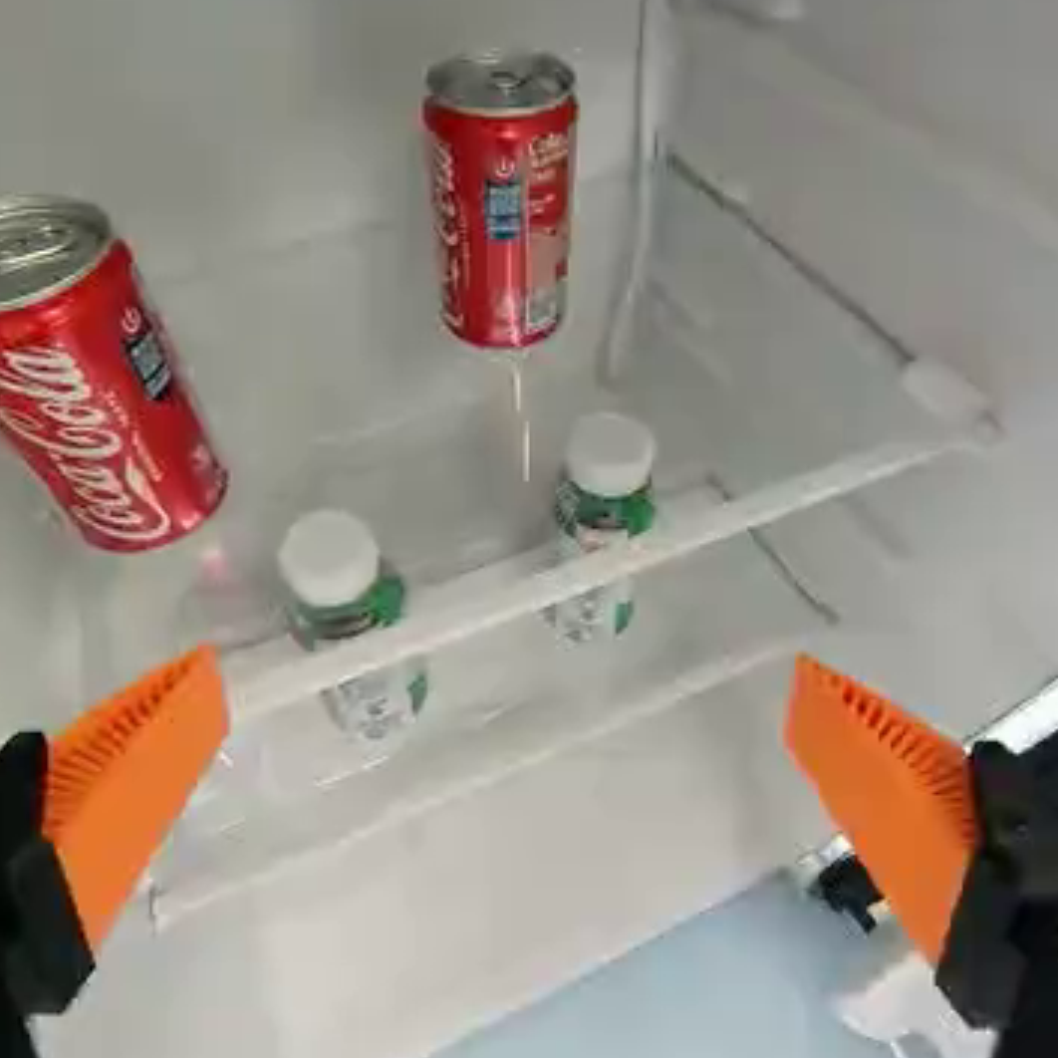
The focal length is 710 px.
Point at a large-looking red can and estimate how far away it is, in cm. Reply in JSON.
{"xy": [500, 109], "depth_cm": 24.2}
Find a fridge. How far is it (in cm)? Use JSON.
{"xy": [1005, 261], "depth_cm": 26.7}
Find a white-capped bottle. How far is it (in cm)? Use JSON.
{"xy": [342, 587], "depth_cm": 28.8}
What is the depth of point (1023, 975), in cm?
9.9
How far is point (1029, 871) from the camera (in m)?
0.106
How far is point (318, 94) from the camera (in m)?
0.345
